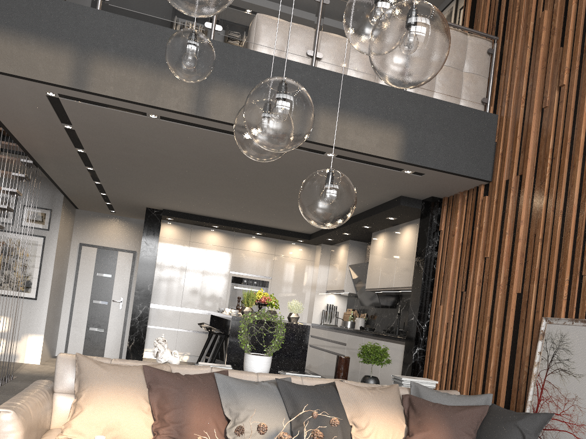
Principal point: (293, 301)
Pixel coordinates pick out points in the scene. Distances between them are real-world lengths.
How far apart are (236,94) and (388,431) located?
273cm

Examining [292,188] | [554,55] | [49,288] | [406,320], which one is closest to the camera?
[554,55]

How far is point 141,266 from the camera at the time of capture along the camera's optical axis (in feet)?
25.9

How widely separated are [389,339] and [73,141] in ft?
12.8

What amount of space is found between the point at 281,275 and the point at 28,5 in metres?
5.82

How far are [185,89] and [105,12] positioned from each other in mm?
748

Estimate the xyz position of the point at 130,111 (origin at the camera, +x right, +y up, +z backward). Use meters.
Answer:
(-1.26, 1.47, -3.90)

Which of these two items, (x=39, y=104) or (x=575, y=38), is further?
(x=39, y=104)

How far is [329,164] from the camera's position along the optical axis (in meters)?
4.55

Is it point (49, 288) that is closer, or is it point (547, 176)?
point (547, 176)

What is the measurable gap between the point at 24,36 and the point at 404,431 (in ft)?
12.4

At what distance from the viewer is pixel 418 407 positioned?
346cm

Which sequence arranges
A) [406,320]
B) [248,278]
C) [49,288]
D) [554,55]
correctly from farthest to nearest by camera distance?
[248,278]
[49,288]
[406,320]
[554,55]

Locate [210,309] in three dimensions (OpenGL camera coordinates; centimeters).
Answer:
(-140, -15, -851)

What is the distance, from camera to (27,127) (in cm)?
461

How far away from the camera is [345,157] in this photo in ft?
14.2

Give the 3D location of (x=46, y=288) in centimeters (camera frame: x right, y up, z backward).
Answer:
(-380, 19, -773)

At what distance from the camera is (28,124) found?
452cm

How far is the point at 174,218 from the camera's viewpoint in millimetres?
8047

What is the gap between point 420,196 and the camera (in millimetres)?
5261

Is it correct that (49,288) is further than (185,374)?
Yes

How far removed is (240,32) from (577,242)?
2.97 meters

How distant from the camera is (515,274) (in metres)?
3.96
